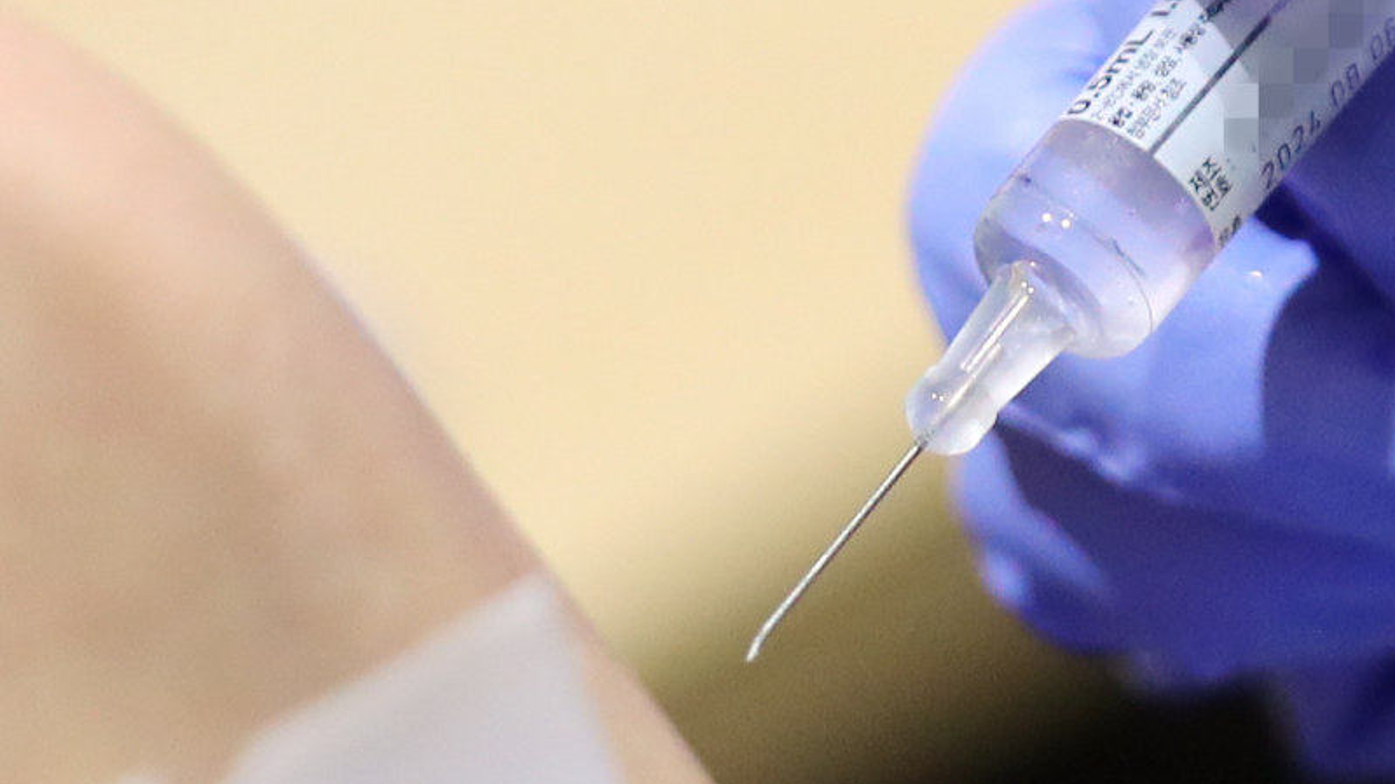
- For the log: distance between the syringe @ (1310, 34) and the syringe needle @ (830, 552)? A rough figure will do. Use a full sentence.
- The syringe needle @ (830, 552) lies at a distance from the syringe @ (1310, 34) of about 4 centimetres.
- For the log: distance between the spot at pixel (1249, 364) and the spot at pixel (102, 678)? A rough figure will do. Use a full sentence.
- The spot at pixel (102, 678) lies at a distance from the spot at pixel (1249, 364) of about 9 centimetres.
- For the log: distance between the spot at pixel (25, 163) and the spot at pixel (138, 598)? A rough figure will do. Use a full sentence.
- The spot at pixel (138, 598) lies at a distance from the spot at pixel (25, 163) of about 2 centimetres.
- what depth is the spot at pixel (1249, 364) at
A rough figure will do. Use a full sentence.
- The z-distance from the camera to the spot at pixel (1249, 364) is 29 centimetres.
